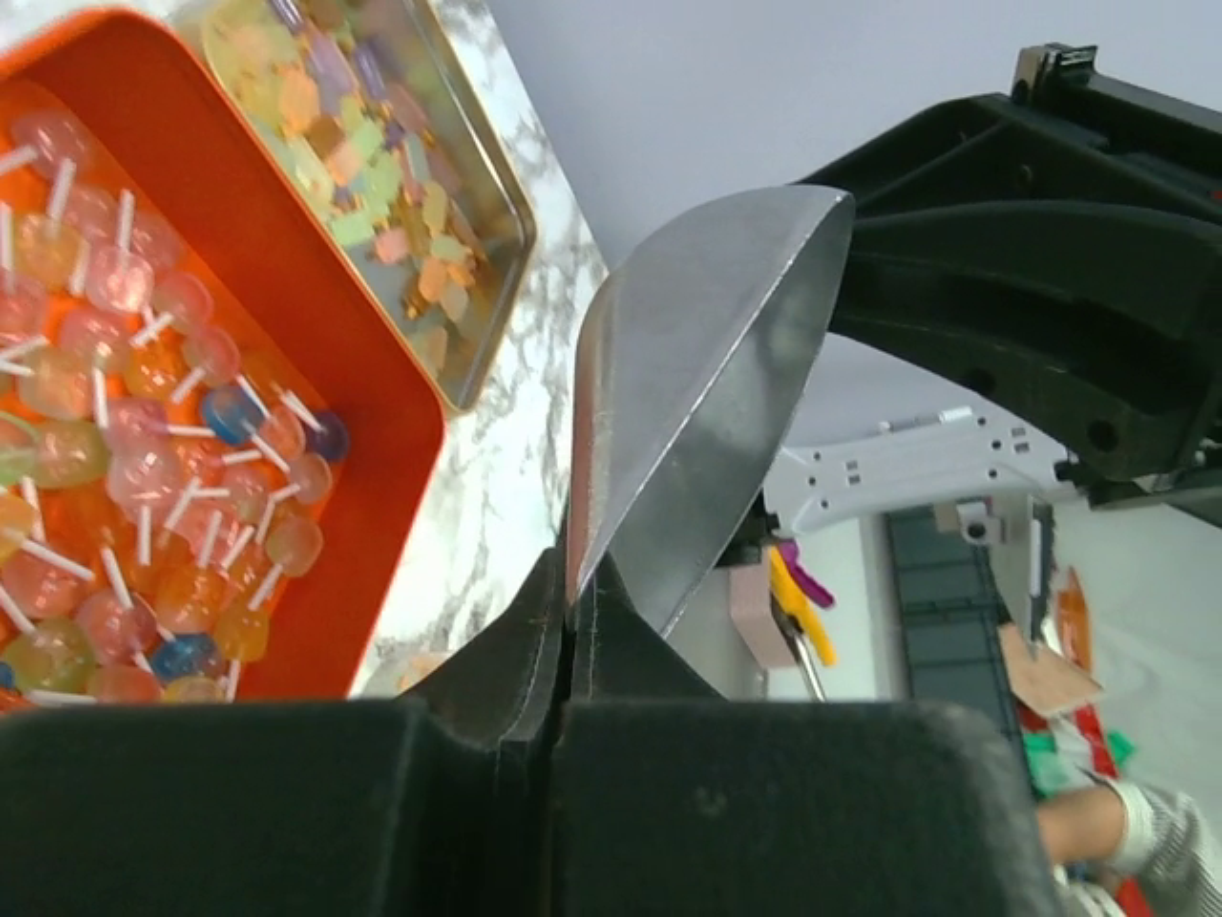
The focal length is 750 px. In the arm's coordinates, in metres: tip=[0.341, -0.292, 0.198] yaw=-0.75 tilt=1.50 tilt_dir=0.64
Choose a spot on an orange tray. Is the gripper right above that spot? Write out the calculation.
Orange tray: at (107, 65)
Spot straight below the gripper: (45, 654)
Offset right in the image: about -0.060 m (measured in the arm's xy plane; from this camera angle, the point appears right of the landing spot)
Offset up in the image: about 0.164 m
Image right, in the arm's axes = (cos(yaw), sin(yaw)) = (cos(-0.75), sin(-0.75)) = (0.732, -0.682)
Image up, in the arm's axes = (-sin(yaw), cos(yaw)) = (0.682, 0.732)
Move = offset right * image right + offset up * image up = -0.060 * (0.732, -0.682) + 0.164 * (0.682, 0.732) = (0.068, 0.161) m
Goal = tip + move = (0.341, -0.292) + (0.068, 0.161) = (0.409, -0.131) m
Distance to move = sqrt(0.068^2 + 0.161^2) = 0.175 m
Lined up (within 0.02 m)? 0.175 >= 0.02, so no
